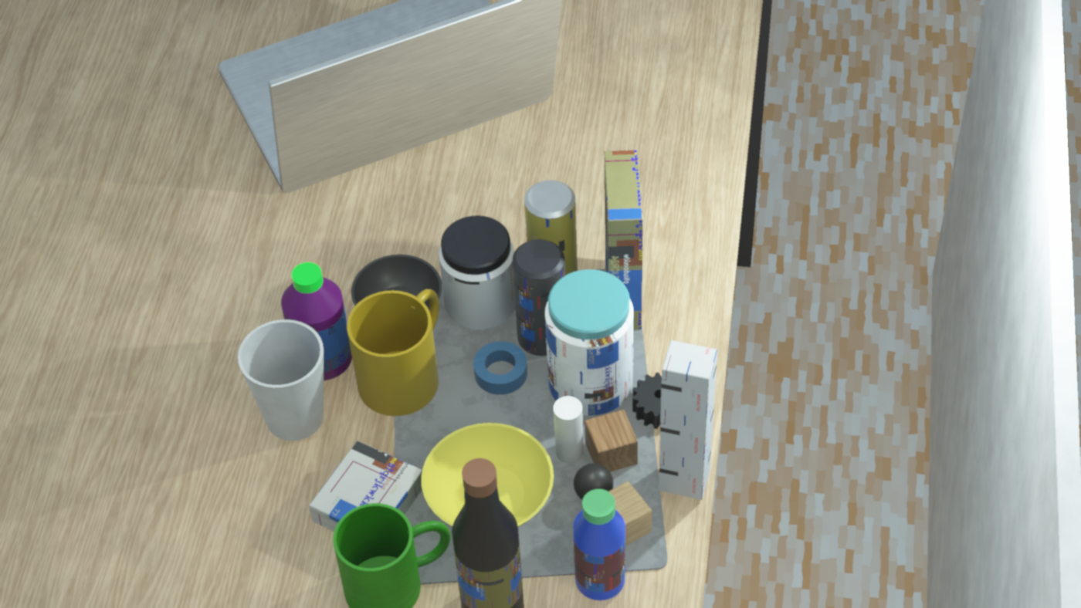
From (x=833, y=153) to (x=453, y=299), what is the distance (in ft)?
4.50

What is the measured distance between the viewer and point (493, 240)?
2014 millimetres

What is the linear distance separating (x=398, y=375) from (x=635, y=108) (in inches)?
19.99

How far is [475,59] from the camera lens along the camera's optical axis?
2.15 meters

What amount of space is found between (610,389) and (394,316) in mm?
236

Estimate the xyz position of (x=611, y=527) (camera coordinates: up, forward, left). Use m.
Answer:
(-0.204, 1.785, -0.065)

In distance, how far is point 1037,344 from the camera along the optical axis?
1.87 m

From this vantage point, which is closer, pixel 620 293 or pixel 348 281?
pixel 620 293

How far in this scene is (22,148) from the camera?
226.8 cm

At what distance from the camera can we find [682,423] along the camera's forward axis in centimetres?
184.0

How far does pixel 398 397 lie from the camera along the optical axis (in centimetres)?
198.3

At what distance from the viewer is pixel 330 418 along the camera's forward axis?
6.598ft

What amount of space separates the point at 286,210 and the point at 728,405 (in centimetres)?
97.7

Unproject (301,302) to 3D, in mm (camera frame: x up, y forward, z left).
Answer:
(1, 1962, 240)

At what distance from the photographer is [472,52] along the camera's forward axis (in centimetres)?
213.3

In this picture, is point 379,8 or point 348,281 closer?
point 348,281

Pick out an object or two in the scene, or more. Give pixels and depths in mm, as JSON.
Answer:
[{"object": "block", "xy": [611, 440], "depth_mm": 1929}, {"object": "box", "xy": [365, 484], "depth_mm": 1920}]
